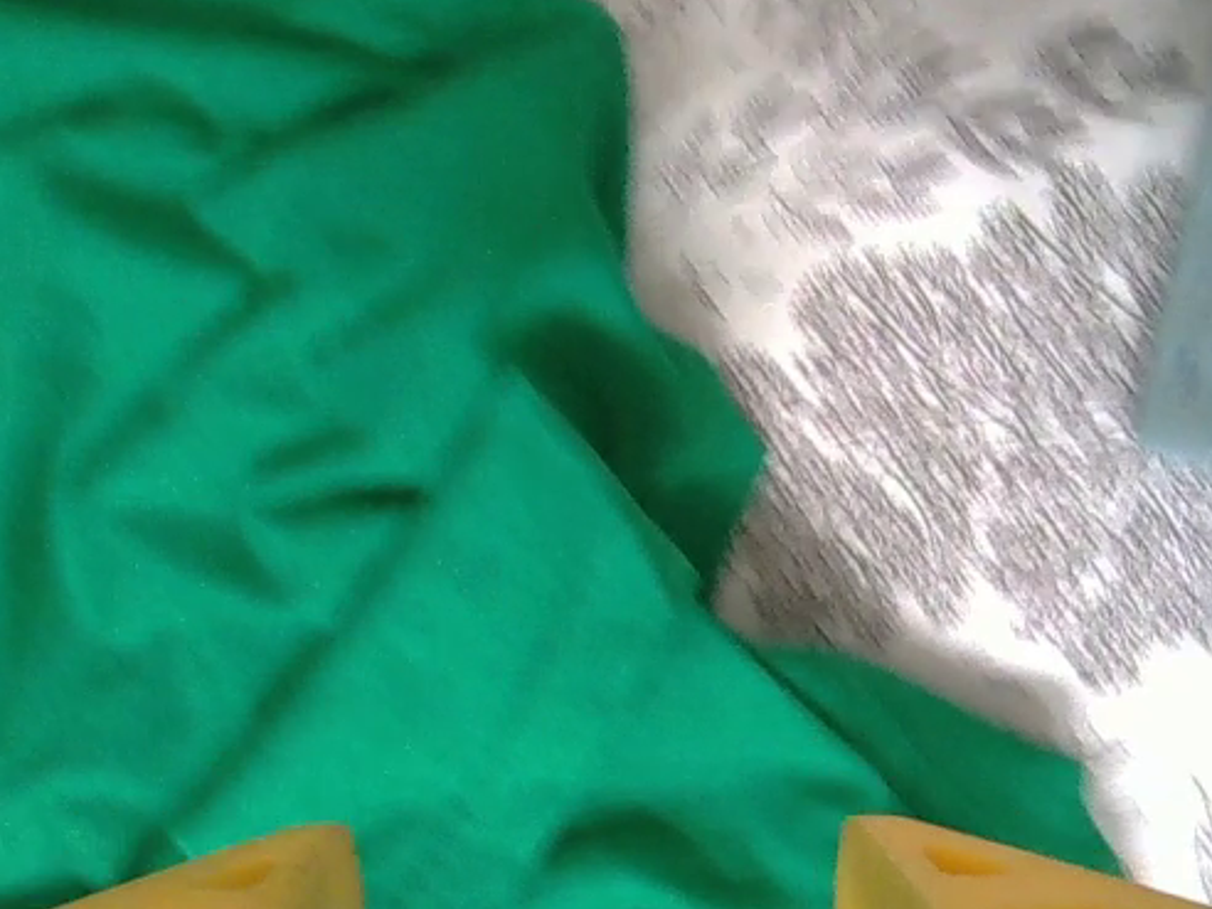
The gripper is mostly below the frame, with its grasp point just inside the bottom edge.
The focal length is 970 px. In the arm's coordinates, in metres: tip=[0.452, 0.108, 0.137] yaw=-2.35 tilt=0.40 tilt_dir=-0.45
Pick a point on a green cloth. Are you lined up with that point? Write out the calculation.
Green cloth: pixel (262, 481)
Spot straight below the gripper: (657, 666)
Offset right in the picture ≈ -0.082 m
Offset up in the picture ≈ 0.034 m
Picture right, in the arm's axes = (cos(yaw), sin(yaw)) = (cos(-2.35), sin(-2.35)) = (-0.703, -0.711)
Picture up, in the arm's axes = (-sin(yaw), cos(yaw)) = (0.711, -0.703)
Move = offset right * picture right + offset up * picture up = -0.082 * (-0.703, -0.711) + 0.034 * (0.711, -0.703) = (0.082, 0.034) m
Goal = tip + move = (0.452, 0.108) + (0.082, 0.034) = (0.534, 0.142) m
Length of the move = sqrt(0.082^2 + 0.034^2) = 0.089 m
Lined up (within 0.02 m)? 0.089 >= 0.02, so no
